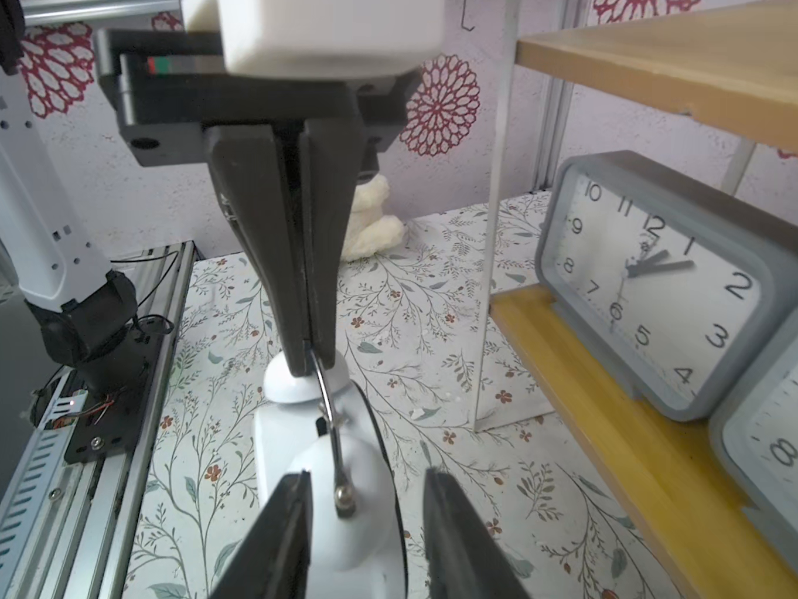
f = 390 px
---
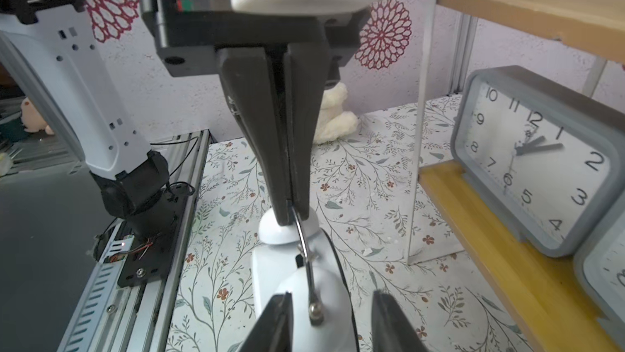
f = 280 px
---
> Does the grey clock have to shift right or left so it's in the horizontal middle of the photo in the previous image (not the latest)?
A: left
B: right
A
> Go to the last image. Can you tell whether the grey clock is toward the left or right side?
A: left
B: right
B
